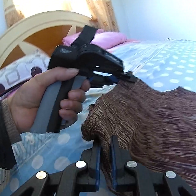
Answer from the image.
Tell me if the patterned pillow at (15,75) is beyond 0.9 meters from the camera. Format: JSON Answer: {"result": false}
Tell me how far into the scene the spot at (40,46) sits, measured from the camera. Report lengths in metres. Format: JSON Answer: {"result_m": 1.051}
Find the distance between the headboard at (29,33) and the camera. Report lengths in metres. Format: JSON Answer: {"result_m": 0.938}
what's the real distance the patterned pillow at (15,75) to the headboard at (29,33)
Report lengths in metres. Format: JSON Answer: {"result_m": 0.542}
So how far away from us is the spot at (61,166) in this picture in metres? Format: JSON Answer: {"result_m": 0.180}
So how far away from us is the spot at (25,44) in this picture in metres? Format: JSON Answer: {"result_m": 0.935}
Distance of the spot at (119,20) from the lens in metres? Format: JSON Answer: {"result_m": 1.880}
